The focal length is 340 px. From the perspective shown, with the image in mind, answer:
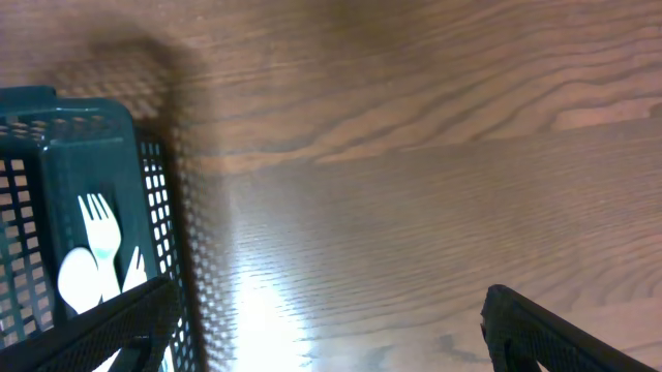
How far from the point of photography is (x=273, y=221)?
0.979ft

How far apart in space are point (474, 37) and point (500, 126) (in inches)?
3.28

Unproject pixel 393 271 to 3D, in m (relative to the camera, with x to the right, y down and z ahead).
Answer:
(0.061, 0.080, 0.311)

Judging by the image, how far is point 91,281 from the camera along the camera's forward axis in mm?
276

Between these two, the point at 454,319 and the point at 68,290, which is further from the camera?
the point at 454,319

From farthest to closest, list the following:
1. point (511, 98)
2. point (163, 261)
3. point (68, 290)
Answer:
point (511, 98) → point (68, 290) → point (163, 261)

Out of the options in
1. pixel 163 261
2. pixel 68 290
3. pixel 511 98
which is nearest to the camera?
pixel 163 261

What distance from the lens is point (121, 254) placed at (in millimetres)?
283

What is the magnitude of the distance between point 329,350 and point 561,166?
279mm

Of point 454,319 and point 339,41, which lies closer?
point 339,41

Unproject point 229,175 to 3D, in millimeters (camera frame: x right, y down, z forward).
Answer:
(-86, -8, 292)

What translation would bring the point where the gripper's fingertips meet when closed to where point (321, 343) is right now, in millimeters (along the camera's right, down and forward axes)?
(-6, 113, 216)

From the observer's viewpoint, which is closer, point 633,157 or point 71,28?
point 71,28

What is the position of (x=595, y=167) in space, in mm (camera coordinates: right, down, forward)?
(255, -16, 317)

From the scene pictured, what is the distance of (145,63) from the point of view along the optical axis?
28.0 cm

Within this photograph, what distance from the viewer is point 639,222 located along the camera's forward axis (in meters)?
0.325

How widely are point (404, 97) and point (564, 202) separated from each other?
0.604ft

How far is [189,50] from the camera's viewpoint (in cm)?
28.2

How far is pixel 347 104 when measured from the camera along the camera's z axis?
295 millimetres

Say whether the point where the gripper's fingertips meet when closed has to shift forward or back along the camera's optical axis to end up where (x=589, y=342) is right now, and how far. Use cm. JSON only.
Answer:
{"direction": "back", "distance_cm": 3.2}

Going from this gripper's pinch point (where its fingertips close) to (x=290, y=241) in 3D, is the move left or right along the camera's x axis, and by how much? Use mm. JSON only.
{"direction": "left", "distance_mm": 34}

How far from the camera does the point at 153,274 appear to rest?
8.62 inches

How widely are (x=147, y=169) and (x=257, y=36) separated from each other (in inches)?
5.62

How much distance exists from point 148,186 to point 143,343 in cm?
17.4

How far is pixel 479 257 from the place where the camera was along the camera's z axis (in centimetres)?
31.6

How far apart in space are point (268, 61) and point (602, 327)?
411 mm

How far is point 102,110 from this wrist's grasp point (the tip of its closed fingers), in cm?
18.8
